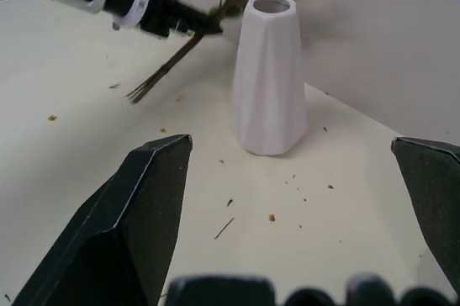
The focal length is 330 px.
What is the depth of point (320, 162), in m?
0.34
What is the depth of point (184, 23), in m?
0.36
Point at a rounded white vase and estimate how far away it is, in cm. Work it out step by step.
Position in the image: (267, 104)
Edge pixels: (235, 75), (302, 75)
Apparent size = 302 - 235 = 67 px
True size ~ 6.1 cm
Distance = focal length * true size / apparent size = 330 * 6.1 / 67 = 30.0 cm
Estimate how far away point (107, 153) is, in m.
0.34
